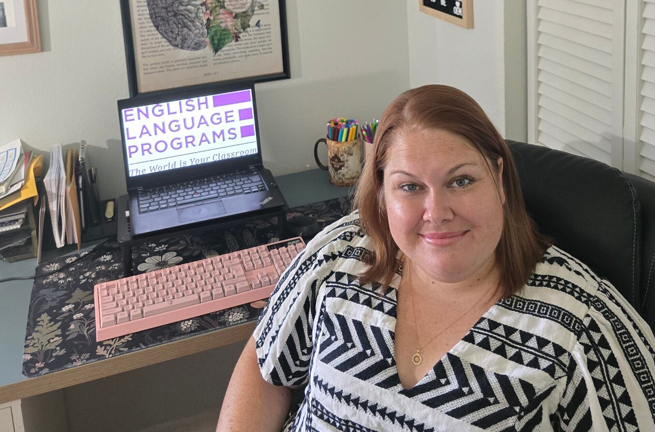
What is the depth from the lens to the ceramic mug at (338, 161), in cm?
206.4
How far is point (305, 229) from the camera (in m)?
1.821
